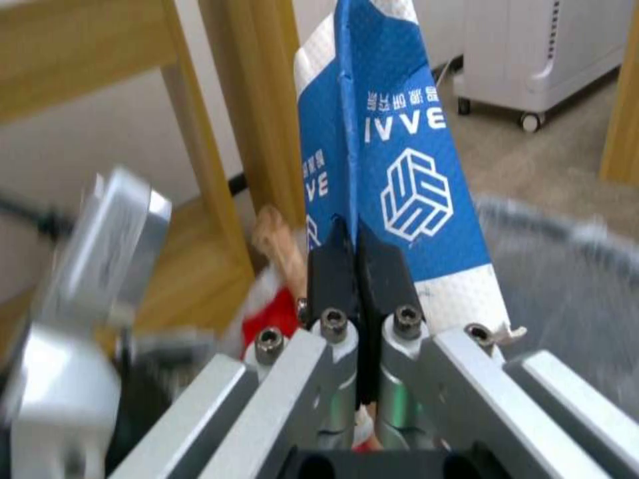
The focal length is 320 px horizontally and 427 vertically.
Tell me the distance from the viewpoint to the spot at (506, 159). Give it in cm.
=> 88.0 centimeters.
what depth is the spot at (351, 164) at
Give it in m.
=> 0.129 meters.
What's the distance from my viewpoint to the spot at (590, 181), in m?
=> 0.727 meters.
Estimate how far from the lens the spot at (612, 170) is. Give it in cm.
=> 71.6 centimeters.
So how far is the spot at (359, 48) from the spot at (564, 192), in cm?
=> 80.0 centimeters.
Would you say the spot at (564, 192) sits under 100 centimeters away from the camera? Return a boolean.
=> True
